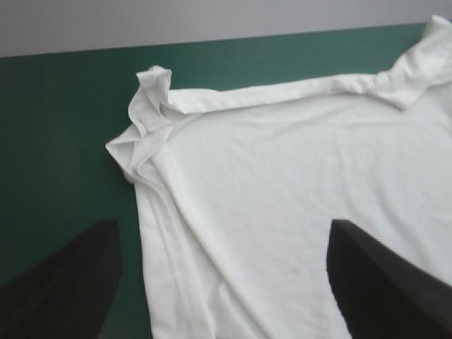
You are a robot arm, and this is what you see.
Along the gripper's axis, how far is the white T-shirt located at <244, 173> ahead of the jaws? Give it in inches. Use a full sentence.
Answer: The axial distance from the jaws to the white T-shirt located at <244, 173> is 12.9in.
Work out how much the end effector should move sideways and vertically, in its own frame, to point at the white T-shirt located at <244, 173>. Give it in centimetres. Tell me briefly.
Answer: You'd move 2.9cm right and 12.1cm down.
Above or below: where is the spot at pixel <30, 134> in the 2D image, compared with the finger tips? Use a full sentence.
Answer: In the 2D image, the spot at pixel <30, 134> is above the finger tips.
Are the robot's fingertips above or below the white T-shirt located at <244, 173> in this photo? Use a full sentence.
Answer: In the photo, the robot's fingertips are below the white T-shirt located at <244, 173>.
